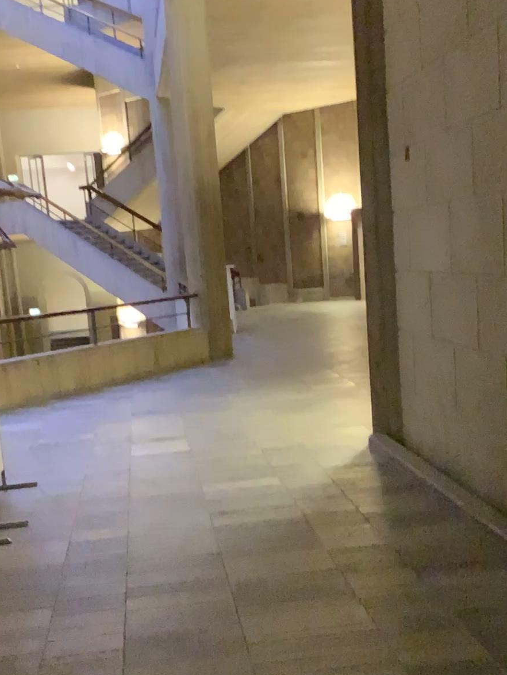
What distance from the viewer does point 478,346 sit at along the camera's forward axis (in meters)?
4.72

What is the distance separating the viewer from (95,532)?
15.9ft

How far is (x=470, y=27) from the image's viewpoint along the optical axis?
4.77m

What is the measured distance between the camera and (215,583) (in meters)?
3.97

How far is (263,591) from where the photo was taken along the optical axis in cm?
382

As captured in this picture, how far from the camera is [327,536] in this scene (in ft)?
14.7

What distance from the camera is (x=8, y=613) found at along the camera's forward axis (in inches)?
149

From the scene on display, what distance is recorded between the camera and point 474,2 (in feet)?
15.4

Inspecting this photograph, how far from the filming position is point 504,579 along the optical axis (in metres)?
3.74

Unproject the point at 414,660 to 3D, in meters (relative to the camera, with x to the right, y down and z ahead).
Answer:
(0.55, 1.10, 3.08)
